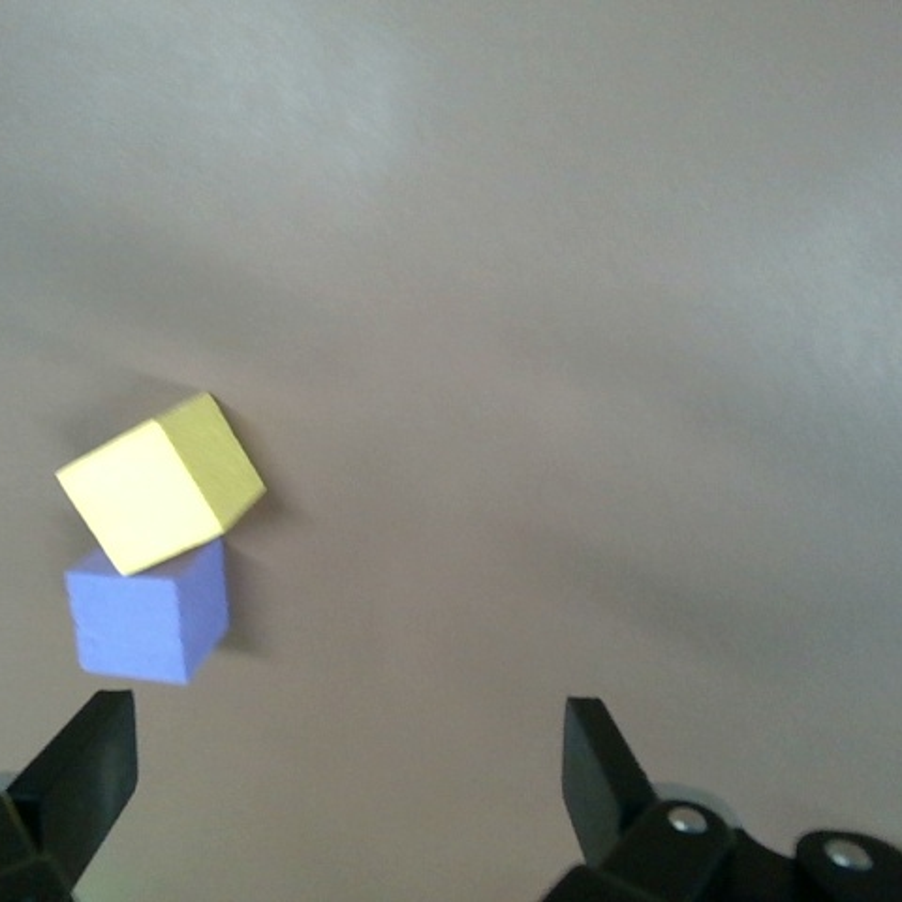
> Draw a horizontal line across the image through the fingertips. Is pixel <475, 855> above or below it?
below
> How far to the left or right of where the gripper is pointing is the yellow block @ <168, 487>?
9.6 centimeters to the left
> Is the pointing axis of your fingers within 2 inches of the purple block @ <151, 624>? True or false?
false
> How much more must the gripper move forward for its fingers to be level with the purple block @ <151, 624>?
19.5 centimeters
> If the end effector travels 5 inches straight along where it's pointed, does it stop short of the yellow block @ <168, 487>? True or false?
true
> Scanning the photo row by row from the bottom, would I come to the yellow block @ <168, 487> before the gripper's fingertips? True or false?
false
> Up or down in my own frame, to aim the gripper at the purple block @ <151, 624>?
down
